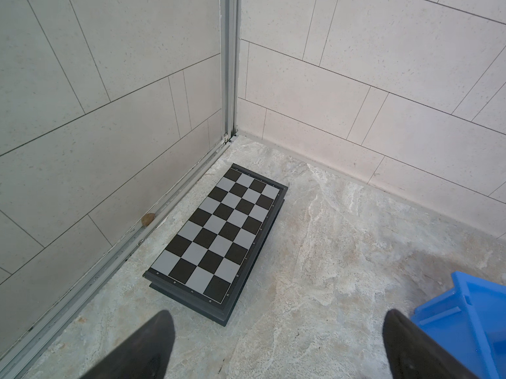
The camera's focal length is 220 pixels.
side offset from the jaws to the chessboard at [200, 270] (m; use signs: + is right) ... -0.11
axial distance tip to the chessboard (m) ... 0.16
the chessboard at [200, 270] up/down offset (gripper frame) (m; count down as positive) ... 0.14
